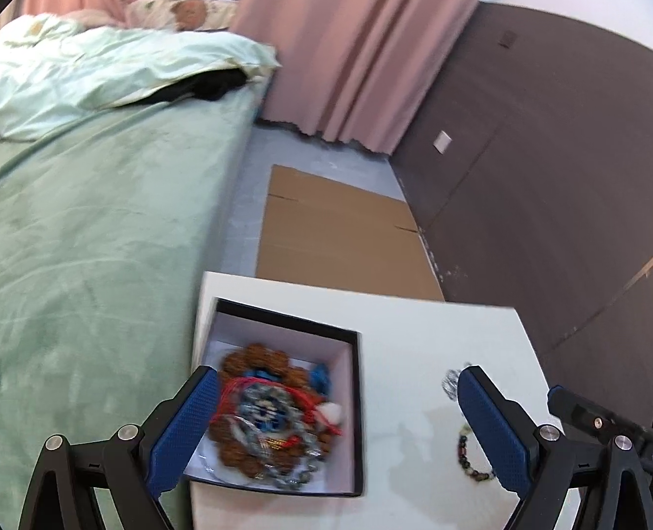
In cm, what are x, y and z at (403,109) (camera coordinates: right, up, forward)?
(40.2, 84.0, 143.2)

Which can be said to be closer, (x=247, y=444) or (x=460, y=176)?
(x=247, y=444)

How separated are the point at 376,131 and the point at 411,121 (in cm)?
22.5

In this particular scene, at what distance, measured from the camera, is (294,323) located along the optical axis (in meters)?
0.203

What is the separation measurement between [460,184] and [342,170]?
1.962 ft

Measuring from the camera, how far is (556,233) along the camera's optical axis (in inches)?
25.70

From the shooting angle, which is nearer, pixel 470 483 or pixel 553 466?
pixel 553 466

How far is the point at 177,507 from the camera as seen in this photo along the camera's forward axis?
136 millimetres

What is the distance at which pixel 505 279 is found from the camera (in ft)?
2.659

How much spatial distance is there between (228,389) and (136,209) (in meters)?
0.227

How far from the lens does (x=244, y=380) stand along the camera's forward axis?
0.617 ft

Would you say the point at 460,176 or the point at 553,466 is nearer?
the point at 553,466

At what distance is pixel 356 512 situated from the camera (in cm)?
16.7

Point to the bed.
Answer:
(64, 261)

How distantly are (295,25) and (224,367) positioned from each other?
1.486 metres

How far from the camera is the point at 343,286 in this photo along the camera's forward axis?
938 millimetres

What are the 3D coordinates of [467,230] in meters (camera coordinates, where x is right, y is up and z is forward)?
(0.513, 0.133, 1.015)

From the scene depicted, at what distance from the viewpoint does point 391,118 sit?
57.04 inches
